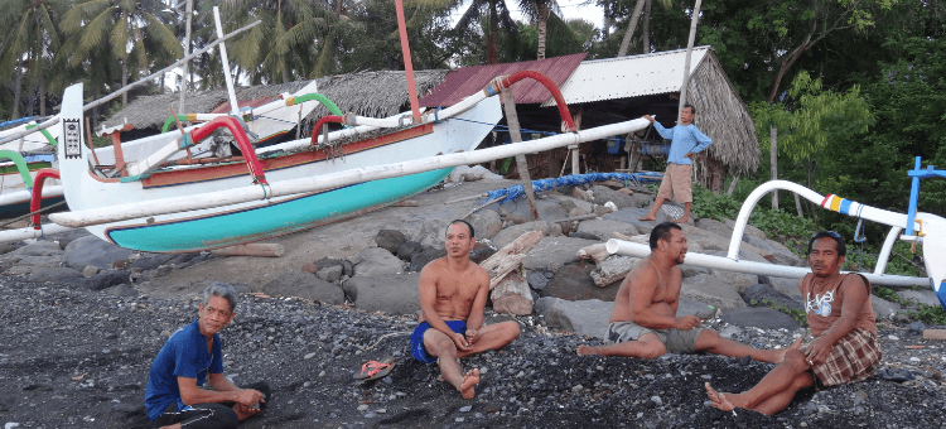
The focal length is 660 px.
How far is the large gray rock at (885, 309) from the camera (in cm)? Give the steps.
Opposite edges: (869, 297), (900, 309)
True size ~ 33.9 cm
Apparent size = sqrt((900 - 869)**2 + (309 - 297)**2) = 33 px
Distance = focal length * true size / apparent size = 660 * 33.9 / 33 = 678.0 cm
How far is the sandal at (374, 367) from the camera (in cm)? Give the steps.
Opposite edges: (354, 374), (393, 368)
True size ~ 24.9 cm
Apparent size = sqrt((393 - 354)**2 + (374 - 368)**2) = 39 px
Distance = focal length * true size / apparent size = 660 * 24.9 / 39 = 421.4 cm
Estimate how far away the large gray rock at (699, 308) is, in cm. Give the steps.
Opposite edges: (677, 306), (716, 312)
True size ~ 36.3 cm
Apparent size = sqrt((716 - 677)**2 + (312 - 306)**2) = 39 px
Distance = focal length * true size / apparent size = 660 * 36.3 / 39 = 614.3 cm
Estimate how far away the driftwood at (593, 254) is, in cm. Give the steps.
Opposite edges: (576, 257), (606, 247)
True size ~ 33.5 cm
Apparent size = sqrt((606 - 576)**2 + (257 - 247)**2) = 32 px
Distance = focal length * true size / apparent size = 660 * 33.5 / 32 = 690.9 cm
